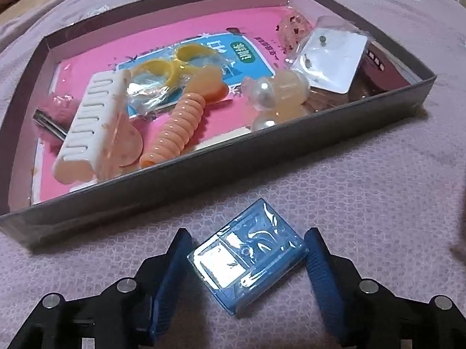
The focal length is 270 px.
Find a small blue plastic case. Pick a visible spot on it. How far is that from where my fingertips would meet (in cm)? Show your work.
Where the fingertips would meet: pixel (245, 240), depth ≈ 13.1 cm
Small blue plastic case: pixel (257, 247), depth ≈ 10.2 cm
Ahead = object depth - fingertip depth = 10.2 - 13.1 = -2.9 cm
Right of the fingertips ≈ 0.5 cm
Down from the fingertips ≈ -0.5 cm
Distance = √(ahead² + right² + down²) = √((-2.9)² + 0.5² + (-0.5)²) = 3.0 cm
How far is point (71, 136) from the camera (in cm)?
11.2
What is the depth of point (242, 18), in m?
0.261
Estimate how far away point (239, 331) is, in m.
0.102
